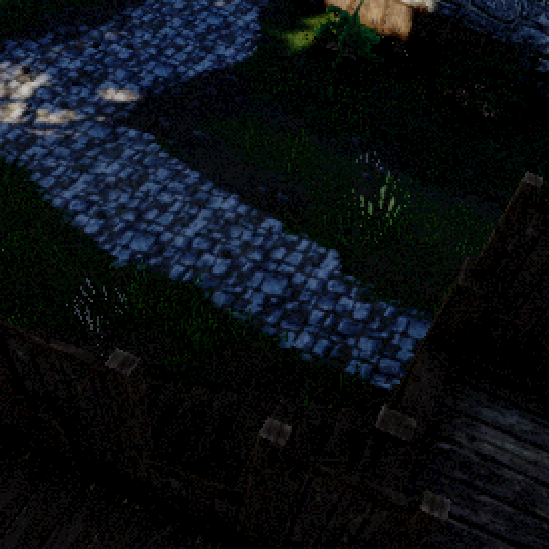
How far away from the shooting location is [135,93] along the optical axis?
1667 cm

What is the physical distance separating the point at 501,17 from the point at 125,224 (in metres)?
11.9

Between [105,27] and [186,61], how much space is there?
233 centimetres

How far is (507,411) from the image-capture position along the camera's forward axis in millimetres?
6315

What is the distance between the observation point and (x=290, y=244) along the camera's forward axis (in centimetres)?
1278

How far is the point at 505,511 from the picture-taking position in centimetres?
562

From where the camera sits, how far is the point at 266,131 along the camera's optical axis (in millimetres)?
15922

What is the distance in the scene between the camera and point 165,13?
745 inches

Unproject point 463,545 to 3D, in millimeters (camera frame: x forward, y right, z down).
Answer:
(5386, 1707, 2458)

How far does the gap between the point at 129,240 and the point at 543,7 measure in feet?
41.1

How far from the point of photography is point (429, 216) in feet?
43.7

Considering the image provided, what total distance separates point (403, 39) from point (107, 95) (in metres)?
8.72

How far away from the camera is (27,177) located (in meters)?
14.4

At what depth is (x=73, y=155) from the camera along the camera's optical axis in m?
15.0

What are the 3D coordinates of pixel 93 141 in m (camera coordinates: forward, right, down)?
(15.35, -3.94, -2.81)

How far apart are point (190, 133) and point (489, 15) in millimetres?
9032

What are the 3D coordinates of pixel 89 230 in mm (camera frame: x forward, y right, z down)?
(13271, -3554, -747)
